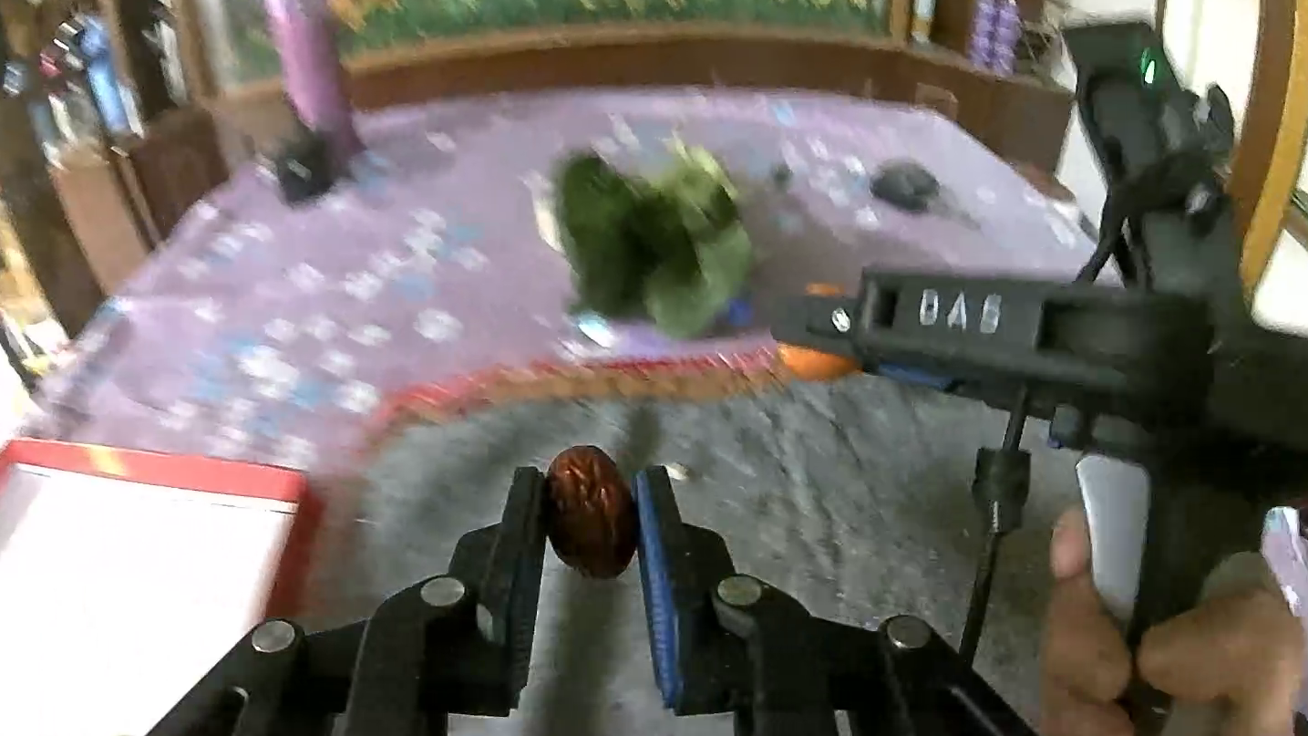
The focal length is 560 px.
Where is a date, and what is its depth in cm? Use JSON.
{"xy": [588, 514], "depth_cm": 11.4}
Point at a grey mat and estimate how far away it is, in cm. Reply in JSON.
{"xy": [798, 490], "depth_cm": 20.9}
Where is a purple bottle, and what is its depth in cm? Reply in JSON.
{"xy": [312, 43], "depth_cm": 45.0}
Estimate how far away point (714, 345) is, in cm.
27.6
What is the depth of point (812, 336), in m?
0.17
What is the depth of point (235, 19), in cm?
105.6
